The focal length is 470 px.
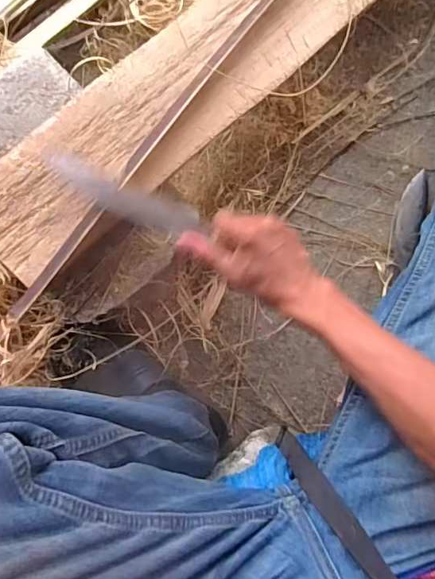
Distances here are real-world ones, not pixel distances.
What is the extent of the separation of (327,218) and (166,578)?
18.91 inches

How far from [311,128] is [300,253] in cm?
23.7

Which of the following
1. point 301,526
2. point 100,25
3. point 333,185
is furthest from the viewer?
point 333,185

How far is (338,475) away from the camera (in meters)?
0.451

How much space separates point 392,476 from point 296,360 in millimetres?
247

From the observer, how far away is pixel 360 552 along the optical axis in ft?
1.337

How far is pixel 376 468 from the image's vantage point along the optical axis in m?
0.449

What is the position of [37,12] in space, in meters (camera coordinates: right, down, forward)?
(-0.221, -0.344, 0.549)

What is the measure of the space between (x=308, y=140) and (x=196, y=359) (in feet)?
1.099

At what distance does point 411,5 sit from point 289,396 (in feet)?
1.898

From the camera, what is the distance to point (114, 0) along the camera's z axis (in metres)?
0.560

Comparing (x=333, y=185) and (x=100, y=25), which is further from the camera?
(x=333, y=185)

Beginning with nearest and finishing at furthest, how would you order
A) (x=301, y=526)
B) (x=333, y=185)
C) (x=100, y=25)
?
(x=301, y=526), (x=100, y=25), (x=333, y=185)

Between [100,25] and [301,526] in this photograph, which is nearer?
[301,526]

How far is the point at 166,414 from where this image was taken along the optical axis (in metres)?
0.497

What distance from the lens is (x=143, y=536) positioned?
1.074 ft

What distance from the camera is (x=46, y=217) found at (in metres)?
0.478

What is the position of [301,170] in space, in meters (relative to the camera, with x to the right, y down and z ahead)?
(0.116, -0.169, 0.640)

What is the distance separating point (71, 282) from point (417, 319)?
0.379 metres

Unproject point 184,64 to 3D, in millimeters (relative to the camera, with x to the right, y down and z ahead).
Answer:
(-35, -246, 489)

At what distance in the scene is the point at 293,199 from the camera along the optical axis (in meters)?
0.647

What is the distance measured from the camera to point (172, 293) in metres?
0.612
